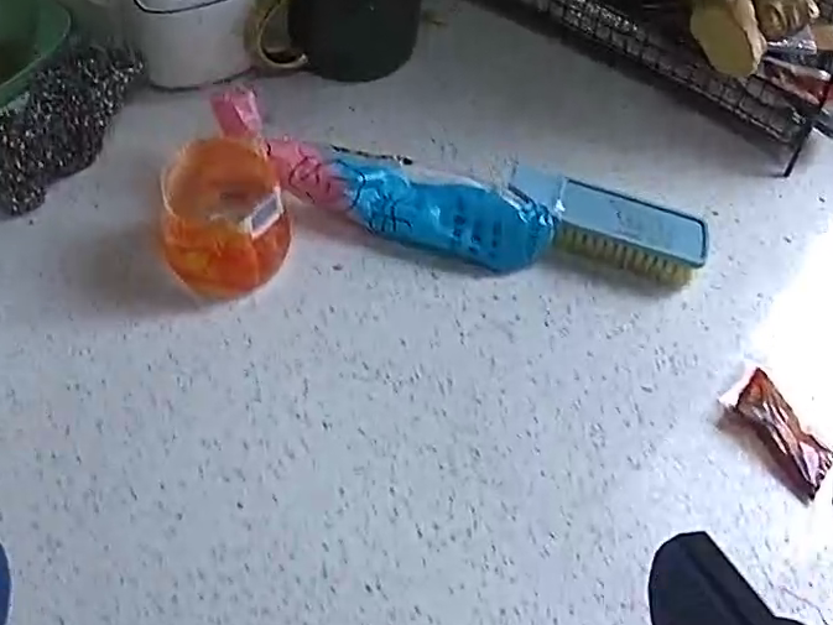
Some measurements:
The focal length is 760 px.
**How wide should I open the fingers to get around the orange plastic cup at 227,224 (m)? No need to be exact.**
0.06

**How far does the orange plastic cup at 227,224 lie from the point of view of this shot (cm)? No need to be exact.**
33

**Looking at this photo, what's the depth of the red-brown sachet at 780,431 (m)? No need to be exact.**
0.32

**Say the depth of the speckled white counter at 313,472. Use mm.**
322

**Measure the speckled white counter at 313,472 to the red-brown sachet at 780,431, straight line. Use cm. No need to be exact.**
23

